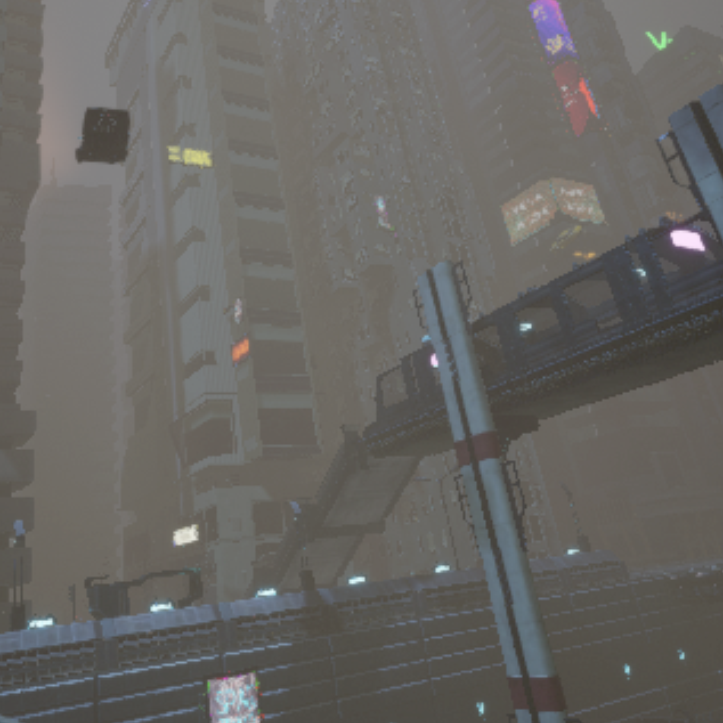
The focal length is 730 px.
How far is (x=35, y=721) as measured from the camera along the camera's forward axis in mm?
31874

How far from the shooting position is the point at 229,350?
64.8 m

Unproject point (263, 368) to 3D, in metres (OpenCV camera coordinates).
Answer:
(-8.77, 0.12, 63.20)

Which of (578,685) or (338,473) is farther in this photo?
(578,685)

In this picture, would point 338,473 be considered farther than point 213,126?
No

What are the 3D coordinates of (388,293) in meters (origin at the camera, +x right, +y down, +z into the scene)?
(2.38, -7.58, 75.53)

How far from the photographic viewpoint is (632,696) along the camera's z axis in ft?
169

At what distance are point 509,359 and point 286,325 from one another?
3513 cm

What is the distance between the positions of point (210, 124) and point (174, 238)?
1260cm

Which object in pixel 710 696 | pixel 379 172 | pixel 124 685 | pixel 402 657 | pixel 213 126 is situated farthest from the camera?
pixel 379 172

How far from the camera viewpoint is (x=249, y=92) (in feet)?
237

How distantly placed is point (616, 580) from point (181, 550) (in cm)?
3409

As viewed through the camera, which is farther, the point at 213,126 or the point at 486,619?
the point at 213,126

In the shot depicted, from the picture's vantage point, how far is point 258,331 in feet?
210

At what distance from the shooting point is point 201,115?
232 feet

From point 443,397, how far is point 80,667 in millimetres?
20363

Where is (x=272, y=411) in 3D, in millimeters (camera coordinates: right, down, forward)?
(-7844, 3686, 62482)

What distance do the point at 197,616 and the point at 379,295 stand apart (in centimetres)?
4474

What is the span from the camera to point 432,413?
121ft

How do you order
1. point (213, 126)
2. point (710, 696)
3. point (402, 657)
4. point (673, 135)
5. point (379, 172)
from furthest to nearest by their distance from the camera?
point (379, 172), point (213, 126), point (710, 696), point (402, 657), point (673, 135)

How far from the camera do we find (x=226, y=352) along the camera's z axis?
212ft

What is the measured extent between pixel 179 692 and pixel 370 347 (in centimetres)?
4726

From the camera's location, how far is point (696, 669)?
2203 inches
